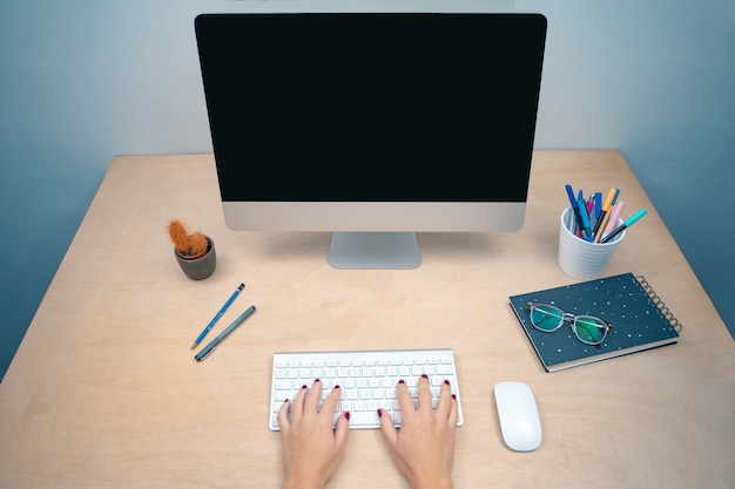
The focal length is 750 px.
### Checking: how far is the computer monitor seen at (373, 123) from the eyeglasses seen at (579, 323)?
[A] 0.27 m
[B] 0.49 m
B

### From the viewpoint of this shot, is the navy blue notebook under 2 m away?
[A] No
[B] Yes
B

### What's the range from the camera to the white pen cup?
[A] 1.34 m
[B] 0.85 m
A

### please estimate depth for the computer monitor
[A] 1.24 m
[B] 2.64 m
A

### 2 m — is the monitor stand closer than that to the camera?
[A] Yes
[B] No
A

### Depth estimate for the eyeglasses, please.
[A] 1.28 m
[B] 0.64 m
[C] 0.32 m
A

